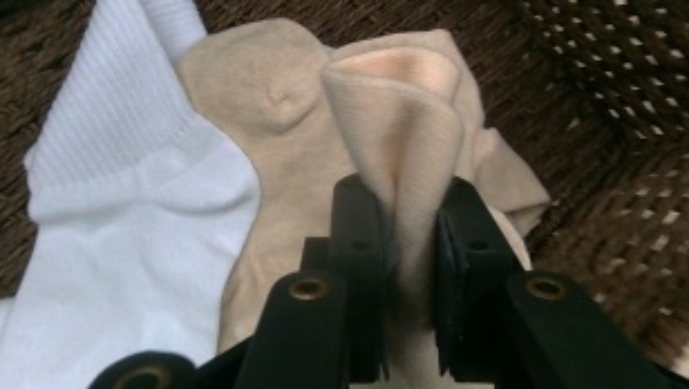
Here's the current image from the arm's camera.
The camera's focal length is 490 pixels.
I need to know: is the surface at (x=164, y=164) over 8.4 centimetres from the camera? yep
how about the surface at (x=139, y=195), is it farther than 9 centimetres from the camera yep
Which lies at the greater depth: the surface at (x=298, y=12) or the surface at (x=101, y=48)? the surface at (x=298, y=12)
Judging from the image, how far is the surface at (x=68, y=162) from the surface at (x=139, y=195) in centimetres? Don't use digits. three centimetres
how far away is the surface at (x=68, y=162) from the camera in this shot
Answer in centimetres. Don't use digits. nineteen centimetres
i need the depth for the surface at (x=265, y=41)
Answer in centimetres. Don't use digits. twenty centimetres
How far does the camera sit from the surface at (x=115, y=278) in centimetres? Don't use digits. twenty centimetres
